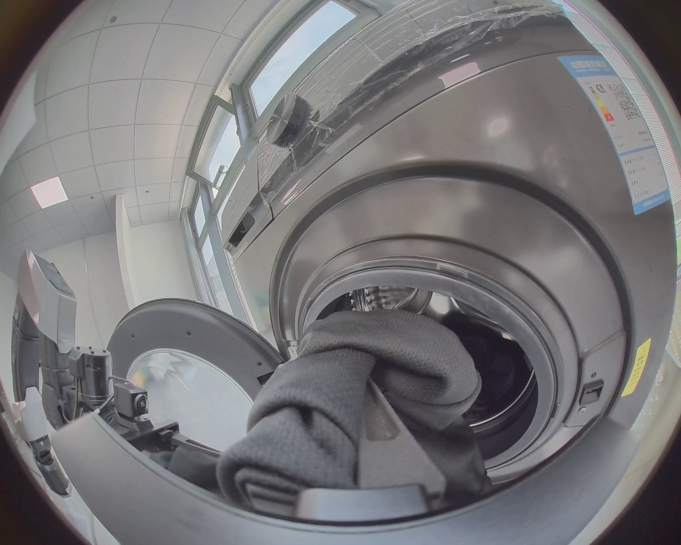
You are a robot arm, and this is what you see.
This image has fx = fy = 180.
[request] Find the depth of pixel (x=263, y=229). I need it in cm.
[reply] About 23.7 centimeters from the camera.
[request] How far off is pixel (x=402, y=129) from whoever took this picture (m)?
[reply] Close to 0.103 meters.
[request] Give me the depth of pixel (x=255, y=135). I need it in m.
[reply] About 1.306 meters.
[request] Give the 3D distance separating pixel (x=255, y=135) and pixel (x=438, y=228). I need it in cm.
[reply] Around 187.1 centimeters, point to point.
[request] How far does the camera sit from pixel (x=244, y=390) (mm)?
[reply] Looks like 250 millimeters.
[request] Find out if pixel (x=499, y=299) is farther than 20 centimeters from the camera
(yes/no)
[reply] no
